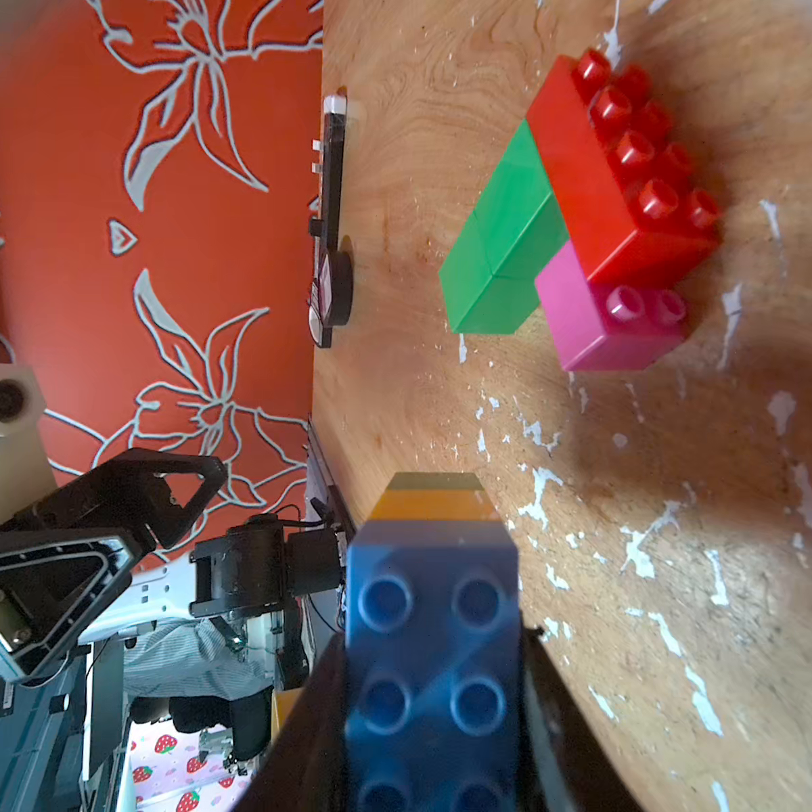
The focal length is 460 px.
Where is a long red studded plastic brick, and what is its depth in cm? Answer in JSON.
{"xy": [643, 224], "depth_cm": 11.4}
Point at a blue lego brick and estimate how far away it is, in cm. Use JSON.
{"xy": [431, 731], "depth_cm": 6.7}
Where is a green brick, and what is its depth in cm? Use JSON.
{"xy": [517, 212], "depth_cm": 15.8}
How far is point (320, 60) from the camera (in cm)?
62.0
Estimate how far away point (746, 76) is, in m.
0.116
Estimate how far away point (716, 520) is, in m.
0.123
